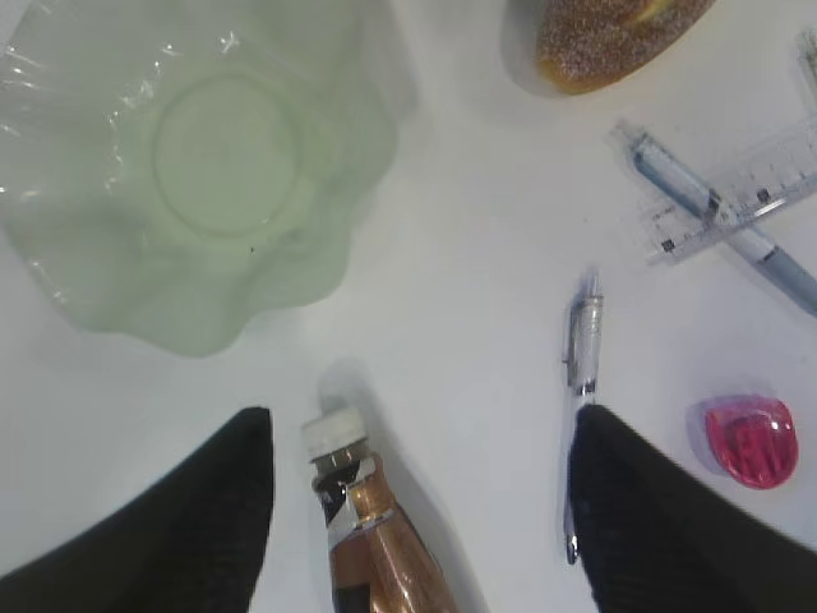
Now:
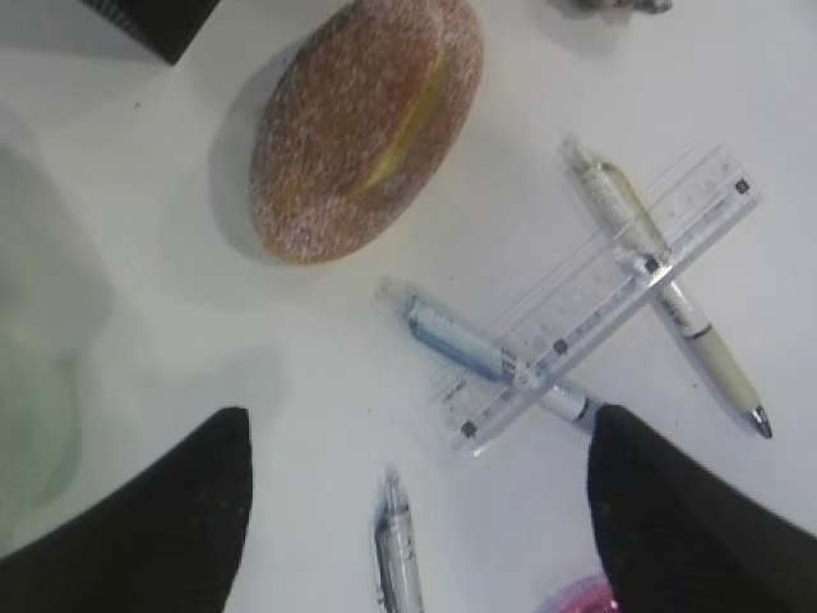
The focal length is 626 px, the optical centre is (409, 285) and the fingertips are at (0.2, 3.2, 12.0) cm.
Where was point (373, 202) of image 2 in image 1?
[641, 31]
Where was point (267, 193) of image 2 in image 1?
[560, 16]
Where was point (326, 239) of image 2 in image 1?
[594, 61]
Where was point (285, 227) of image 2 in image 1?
[565, 47]
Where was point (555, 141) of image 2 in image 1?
[795, 30]
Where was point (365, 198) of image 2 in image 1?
[636, 27]
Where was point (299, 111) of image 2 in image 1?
out of view
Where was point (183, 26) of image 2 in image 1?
out of view
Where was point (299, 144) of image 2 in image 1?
out of view
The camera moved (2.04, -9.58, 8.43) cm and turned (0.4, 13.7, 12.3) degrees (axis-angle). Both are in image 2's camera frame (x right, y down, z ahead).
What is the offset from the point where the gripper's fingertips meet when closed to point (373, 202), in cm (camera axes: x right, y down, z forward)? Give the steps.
In image 1: (641, 31)
Lens distortion: small
Without the rotation = (641, 31) rotated by (-0.4, -13.7, -12.3) degrees = (428, 22)
Disparity in y = 22 − 202 = -180 px
Pixels from centre = 22 − 285 = -263 px
Depth = (focal length × move down − pixels from centre × move ahead) / disparity = (626 × (-9.58) − (-263) × 8.43) / (-180) = (-5997.08 − (-2217.09)) / (-180) = -3779.99 / (-180) = 21.0 cm
Right of the camera = (x − centre x) × depth / focal length = (373 − 409) × 21.0 / 626 = -1.2 cm
Down from the camera = (y − centre y) × depth / focal length = (202 − 285) × 21.0 / 626 = -2.8 cm
From the fingertips = (right, down, depth) − fingertips = (-1.2, -2.8, 21.0) − (0.2, 3.2, 12.0) = (-1.4, -6.0, 9.0) cm
If I closed now, would that point be between the fingertips? no
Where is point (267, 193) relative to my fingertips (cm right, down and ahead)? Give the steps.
In image 1: (560, 16)
Lens distortion: small
Without the rotation = (560, 16) rotated by (-0.4, -13.7, -12.3) degrees = (350, 16)
Disparity in y = 16 − 193 = -177 px
Pixels from centre = 16 − 285 = -269 px
Depth = (focal length × move down − pixels from centre × move ahead) / disparity = (626 × (-9.58) − (-269) × 8.43) / (-177) = (-5997.08 − (-2267.67)) / (-177) = -3729.41 / (-177) = 21.1 cm
Right of the camera = (x − centre x) × depth / focal length = (267 − 409) × 21.1 / 626 = -4.8 cm
Down from the camera = (y − centre y) × depth / focal length = (193 − 285) × 21.1 / 626 = -3.1 cm
From the fingertips = (right, down, depth) − fingertips = (-4.8, -3.1, 21.1) − (0.2, 3.2, 12.0) = (-5.0, -6.3, 9.1) cm
If I closed now, would that point be between the fingertips? no
